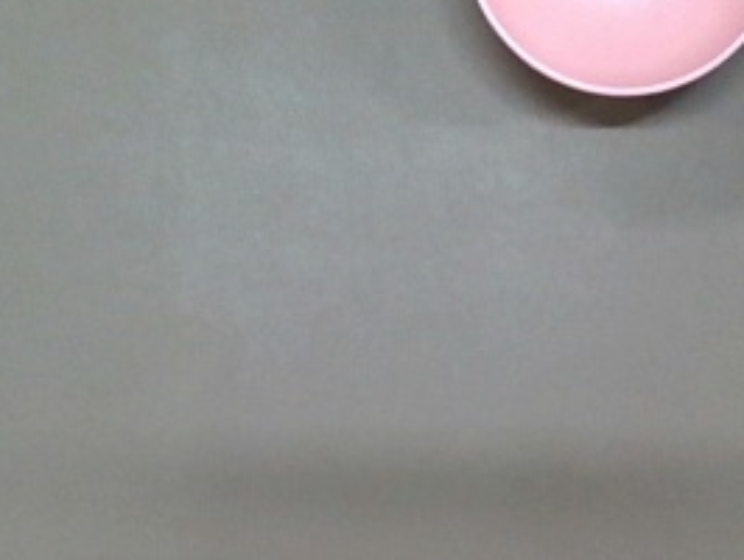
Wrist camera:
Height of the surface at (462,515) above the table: 0.0 inches
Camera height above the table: 20.2 inches
